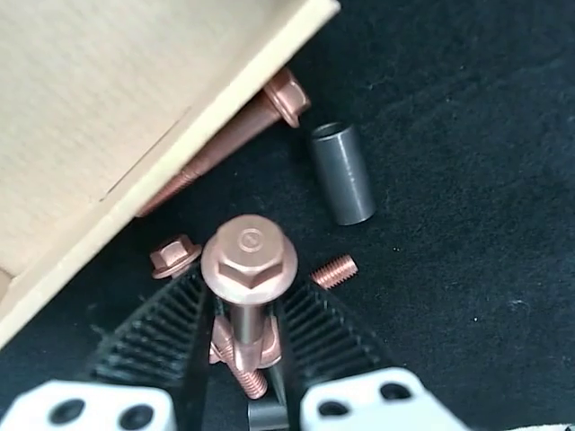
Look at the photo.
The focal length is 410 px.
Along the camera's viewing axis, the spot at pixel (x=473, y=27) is 4.5 in out.
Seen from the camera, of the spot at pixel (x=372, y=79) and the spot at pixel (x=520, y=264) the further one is the spot at pixel (x=520, y=264).
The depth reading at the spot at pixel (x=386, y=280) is 6.2 in.
